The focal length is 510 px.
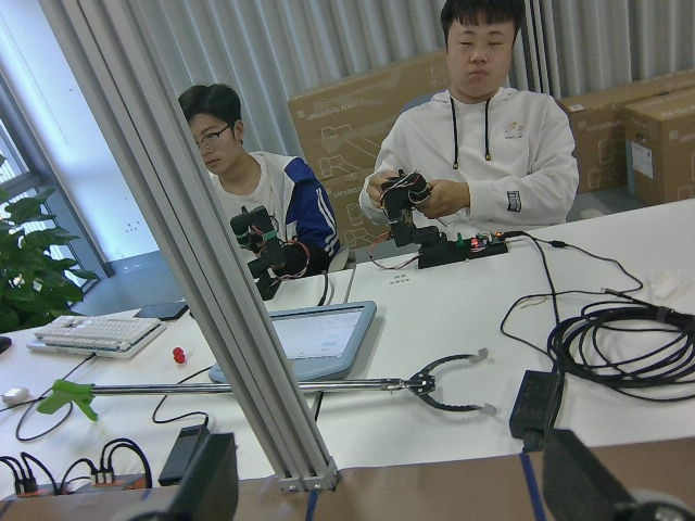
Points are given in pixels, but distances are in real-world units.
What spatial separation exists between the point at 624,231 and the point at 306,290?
27.53 inches

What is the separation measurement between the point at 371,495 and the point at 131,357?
2.608 ft

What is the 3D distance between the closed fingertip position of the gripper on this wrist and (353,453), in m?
0.605

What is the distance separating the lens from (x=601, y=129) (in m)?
2.678

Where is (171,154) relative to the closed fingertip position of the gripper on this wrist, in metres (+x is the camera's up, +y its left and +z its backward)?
(0.144, 0.157, -0.252)

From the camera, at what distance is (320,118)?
2805mm

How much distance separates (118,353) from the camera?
116.2cm

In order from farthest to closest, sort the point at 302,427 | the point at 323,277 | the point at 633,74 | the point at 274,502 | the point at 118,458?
the point at 633,74
the point at 323,277
the point at 118,458
the point at 274,502
the point at 302,427

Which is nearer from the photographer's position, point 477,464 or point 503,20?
point 477,464

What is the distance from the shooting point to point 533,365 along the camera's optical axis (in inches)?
30.45

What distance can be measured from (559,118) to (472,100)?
0.239 meters

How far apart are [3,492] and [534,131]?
4.521ft

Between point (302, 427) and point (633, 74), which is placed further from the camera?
point (633, 74)

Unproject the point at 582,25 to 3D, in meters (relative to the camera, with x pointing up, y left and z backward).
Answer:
(1.331, -1.318, -2.848)

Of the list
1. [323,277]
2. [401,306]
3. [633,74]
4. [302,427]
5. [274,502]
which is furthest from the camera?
[633,74]

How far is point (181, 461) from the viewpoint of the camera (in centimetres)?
76.5

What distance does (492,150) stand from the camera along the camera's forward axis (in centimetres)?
135.9

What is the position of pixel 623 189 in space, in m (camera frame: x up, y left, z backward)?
(0.389, -1.501, -2.761)

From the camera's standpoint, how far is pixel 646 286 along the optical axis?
0.855 meters

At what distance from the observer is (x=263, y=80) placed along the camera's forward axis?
10.462 feet

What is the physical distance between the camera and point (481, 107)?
4.527 feet

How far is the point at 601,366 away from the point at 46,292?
2.795 meters

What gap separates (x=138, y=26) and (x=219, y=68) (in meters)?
3.096

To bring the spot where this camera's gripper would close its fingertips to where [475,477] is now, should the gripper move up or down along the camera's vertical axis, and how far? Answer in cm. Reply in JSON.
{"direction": "down", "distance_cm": 17.5}

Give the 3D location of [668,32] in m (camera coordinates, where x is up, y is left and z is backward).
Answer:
(1.284, -1.789, -2.813)

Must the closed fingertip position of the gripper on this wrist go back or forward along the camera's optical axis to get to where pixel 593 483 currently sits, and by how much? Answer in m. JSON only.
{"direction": "back", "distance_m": 0.046}

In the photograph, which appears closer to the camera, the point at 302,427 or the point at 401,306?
the point at 302,427
